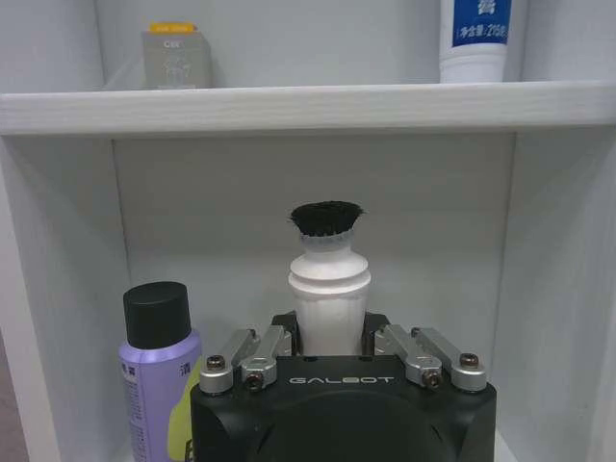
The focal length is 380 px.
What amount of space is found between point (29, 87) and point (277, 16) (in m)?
0.140

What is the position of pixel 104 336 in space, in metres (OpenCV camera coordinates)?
(-0.128, 0.063, 0.232)

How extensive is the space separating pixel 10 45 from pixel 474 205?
271 millimetres

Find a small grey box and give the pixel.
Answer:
(174, 59)

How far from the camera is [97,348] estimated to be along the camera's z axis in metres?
0.225

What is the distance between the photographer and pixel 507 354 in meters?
0.255

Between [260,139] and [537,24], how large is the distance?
17.5 centimetres

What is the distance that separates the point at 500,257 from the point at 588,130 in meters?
0.116

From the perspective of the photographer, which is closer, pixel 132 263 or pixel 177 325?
pixel 177 325

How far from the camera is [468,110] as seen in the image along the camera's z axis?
0.156 m

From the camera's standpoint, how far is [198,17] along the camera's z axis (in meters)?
0.232

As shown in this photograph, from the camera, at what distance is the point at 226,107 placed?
157 millimetres

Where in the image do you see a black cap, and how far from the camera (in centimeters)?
(157, 316), 20.2 centimeters

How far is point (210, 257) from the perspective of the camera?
0.276m

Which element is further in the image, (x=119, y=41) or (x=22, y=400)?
(x=119, y=41)

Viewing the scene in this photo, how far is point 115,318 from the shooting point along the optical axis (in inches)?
9.66

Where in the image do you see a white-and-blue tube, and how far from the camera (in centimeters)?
(474, 39), 18.8 centimeters

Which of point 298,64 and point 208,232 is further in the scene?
point 208,232

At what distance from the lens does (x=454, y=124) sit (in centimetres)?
15.9

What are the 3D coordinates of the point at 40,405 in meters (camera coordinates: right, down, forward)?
(-0.134, 0.085, 0.186)
